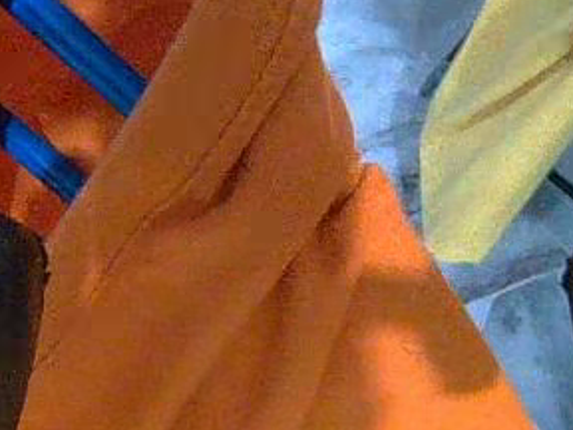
Comparing the spot at (321, 118) with the spot at (14, 351), the nearer to the camera is the spot at (14, 351).
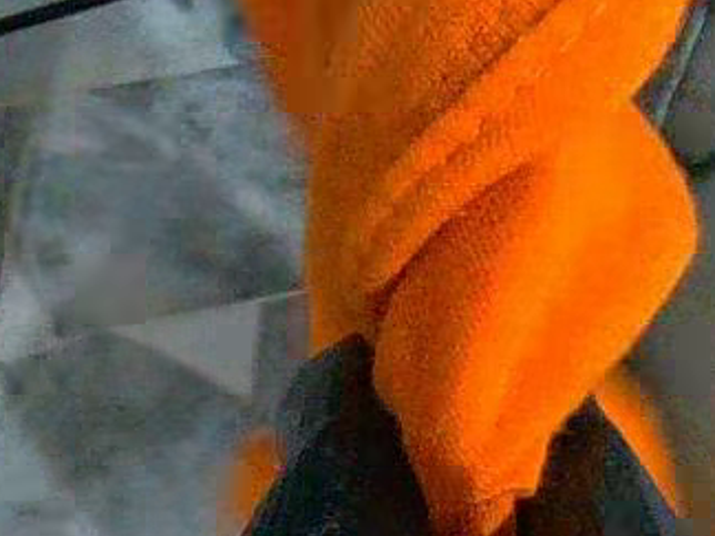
Comparing the spot at (270, 506) with the spot at (98, 444), the nearer to the camera is the spot at (270, 506).
